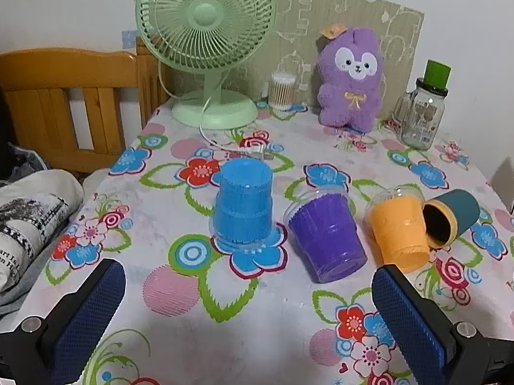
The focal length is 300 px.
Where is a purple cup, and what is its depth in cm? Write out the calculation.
Position in the image: (322, 224)
Endpoints: (300, 249), (354, 221)
Apparent size = sqrt((354 - 300)**2 + (249 - 221)**2) = 61 px
Physical size ~ 6.0 cm
Distance = focal length * physical size / apparent size = 300 * 6.0 / 61 = 29.5 cm
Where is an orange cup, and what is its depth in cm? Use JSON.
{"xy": [395, 217], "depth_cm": 29.3}
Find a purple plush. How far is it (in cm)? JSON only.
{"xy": [350, 60], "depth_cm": 53.5}
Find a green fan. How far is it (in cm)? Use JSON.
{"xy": [207, 1], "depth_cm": 37.1}
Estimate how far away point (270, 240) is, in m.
0.331
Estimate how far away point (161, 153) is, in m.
0.462
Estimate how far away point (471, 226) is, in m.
0.365
